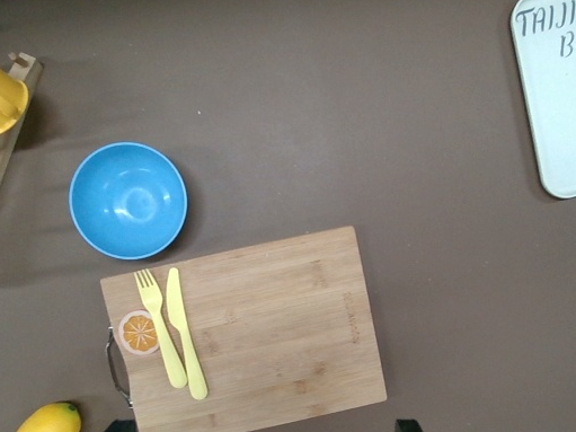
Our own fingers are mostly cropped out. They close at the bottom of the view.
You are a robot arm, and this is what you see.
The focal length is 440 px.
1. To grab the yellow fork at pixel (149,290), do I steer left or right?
left
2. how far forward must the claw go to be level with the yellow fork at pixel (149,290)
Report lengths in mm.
383 mm
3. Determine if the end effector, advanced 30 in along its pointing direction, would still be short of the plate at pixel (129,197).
no
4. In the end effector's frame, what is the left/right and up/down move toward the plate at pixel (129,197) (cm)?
19.5 cm to the left / 11.1 cm up
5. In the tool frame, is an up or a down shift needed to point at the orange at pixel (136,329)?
down
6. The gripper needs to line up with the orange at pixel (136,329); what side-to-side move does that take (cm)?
19.0 cm to the left
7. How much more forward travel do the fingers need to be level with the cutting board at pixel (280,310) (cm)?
39.6 cm
